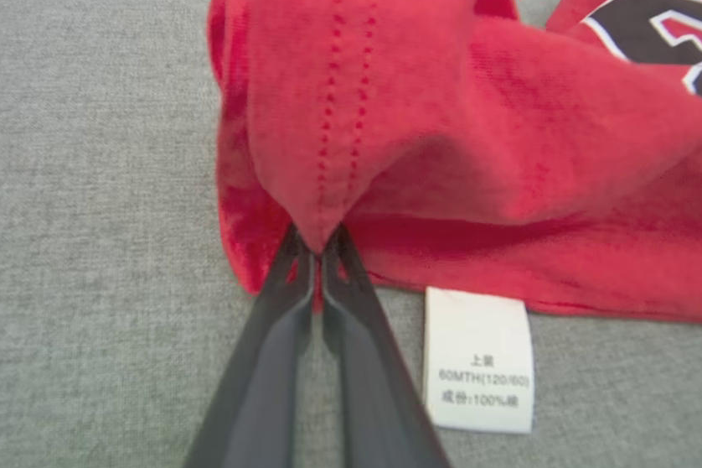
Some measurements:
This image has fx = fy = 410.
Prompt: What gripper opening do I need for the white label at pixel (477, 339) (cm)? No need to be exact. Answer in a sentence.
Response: The real-world width of the white label at pixel (477, 339) is close to 3cm.

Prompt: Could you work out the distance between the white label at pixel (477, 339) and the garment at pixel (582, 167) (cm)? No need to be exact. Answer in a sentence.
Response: The white label at pixel (477, 339) and the garment at pixel (582, 167) are 5cm apart.

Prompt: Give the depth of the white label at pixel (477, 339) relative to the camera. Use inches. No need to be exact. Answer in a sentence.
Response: The range from the camera to the white label at pixel (477, 339) is 4in.

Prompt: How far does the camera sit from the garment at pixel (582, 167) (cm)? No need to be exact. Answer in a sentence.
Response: The garment at pixel (582, 167) appears at a camera distance of 9cm.

